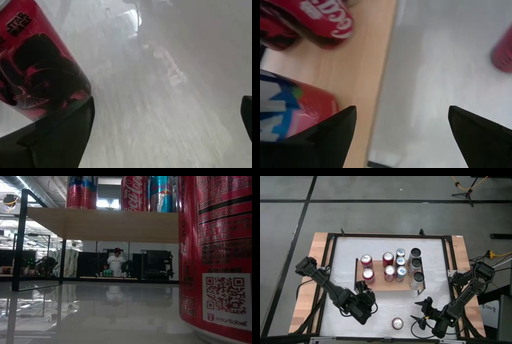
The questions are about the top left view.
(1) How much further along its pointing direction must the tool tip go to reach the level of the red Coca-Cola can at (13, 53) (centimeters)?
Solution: 2.1 cm
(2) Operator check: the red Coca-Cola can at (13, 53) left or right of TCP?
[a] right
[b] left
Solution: [b] left
